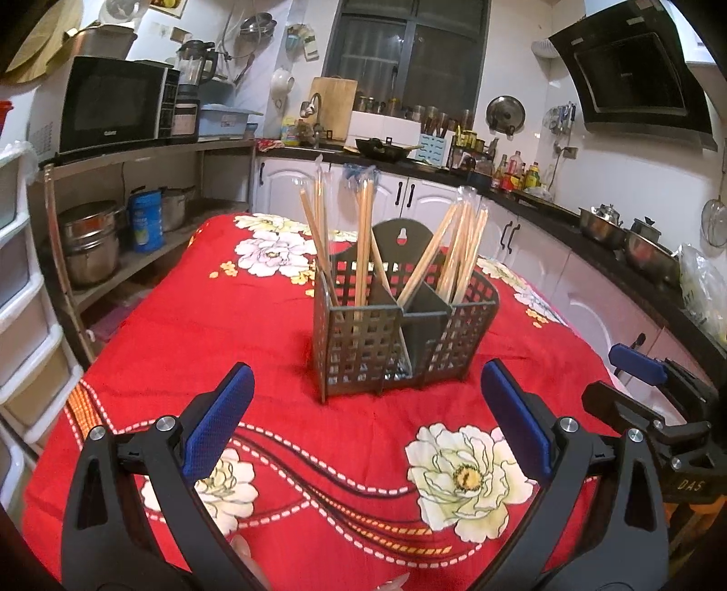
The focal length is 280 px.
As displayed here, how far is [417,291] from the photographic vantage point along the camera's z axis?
292 millimetres

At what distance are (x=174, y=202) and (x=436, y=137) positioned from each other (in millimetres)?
1647

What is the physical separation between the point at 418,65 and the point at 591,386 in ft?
7.392

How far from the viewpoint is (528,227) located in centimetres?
88.2

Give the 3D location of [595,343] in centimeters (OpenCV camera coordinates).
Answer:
(54.1, 12.4, 47.9)

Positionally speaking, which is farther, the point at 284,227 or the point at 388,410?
the point at 284,227

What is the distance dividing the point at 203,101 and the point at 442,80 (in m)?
1.607

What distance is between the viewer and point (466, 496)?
0.584 ft

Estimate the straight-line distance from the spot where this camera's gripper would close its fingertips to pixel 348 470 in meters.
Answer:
0.129

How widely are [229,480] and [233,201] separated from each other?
5.162 feet

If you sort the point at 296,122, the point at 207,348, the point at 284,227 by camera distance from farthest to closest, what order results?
the point at 296,122, the point at 284,227, the point at 207,348

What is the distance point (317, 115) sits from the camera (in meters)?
1.545

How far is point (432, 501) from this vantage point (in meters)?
0.172

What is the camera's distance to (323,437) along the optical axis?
8.61 inches

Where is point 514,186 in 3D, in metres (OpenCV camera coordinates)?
(0.915, -0.628, 1.440)

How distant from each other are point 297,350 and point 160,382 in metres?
0.160

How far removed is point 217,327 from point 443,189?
1336mm

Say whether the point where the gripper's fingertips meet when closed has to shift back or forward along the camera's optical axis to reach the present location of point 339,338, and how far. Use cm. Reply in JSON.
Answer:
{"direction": "forward", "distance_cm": 9.6}

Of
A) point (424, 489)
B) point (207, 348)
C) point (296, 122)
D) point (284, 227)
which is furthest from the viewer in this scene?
point (296, 122)

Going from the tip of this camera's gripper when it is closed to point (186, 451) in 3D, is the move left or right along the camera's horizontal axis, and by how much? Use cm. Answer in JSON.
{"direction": "left", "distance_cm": 4.8}

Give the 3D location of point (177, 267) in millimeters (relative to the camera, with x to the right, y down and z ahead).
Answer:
(-325, -40, 413)

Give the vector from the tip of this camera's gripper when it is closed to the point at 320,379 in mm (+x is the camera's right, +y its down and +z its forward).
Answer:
(-41, 53, 133)

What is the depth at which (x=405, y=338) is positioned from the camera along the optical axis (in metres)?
0.253

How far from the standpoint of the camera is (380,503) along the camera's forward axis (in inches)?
6.70

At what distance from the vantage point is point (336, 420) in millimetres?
236

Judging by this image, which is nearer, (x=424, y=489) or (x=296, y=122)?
(x=424, y=489)
